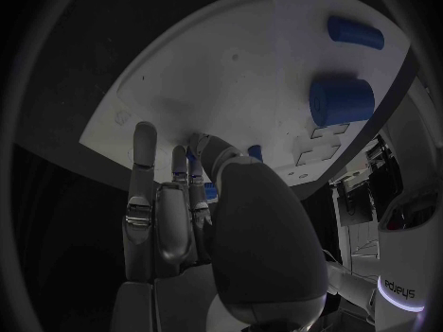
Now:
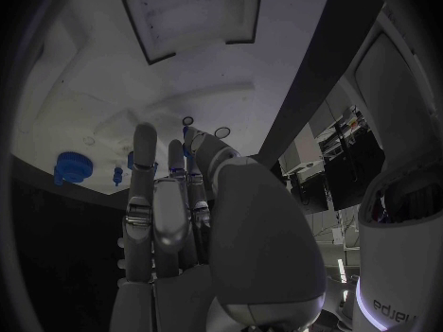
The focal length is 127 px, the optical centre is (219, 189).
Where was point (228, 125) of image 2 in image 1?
[307, 172]
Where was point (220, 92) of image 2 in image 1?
[309, 163]
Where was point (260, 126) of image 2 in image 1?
[322, 168]
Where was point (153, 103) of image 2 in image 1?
[280, 167]
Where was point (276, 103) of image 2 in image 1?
[332, 160]
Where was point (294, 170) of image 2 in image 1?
[341, 179]
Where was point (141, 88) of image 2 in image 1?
[279, 162]
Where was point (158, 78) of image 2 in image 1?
[288, 160]
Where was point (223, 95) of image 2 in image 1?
[311, 164]
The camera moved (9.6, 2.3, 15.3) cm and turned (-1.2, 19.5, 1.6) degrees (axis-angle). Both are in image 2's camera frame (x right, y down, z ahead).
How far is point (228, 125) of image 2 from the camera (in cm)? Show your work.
Match in image 1: (307, 172)
Lens distortion: too large to triangulate
Estimated depth ~ 15.2 cm
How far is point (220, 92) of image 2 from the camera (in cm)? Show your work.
Match in image 1: (309, 163)
Lens distortion: too large to triangulate
Estimated depth ~ 10.6 cm
